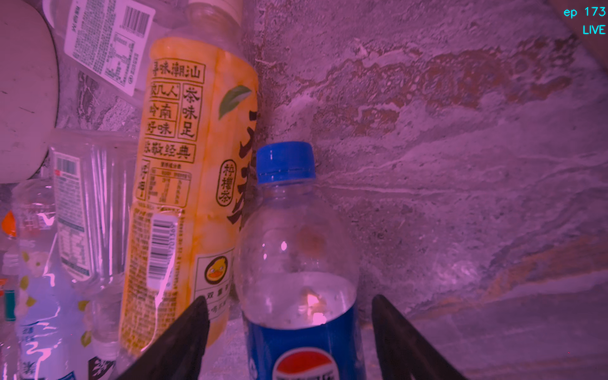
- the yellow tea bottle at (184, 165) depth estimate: 10 cm
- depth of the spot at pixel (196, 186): 11 cm
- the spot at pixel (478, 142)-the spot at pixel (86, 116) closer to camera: the spot at pixel (478, 142)
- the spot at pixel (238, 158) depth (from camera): 12 cm
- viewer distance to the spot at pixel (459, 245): 11 cm
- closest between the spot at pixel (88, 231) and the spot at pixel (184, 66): the spot at pixel (184, 66)
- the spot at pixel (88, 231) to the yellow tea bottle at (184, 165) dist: 8 cm
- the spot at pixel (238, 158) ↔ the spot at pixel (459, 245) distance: 12 cm
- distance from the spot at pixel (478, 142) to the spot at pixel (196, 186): 14 cm
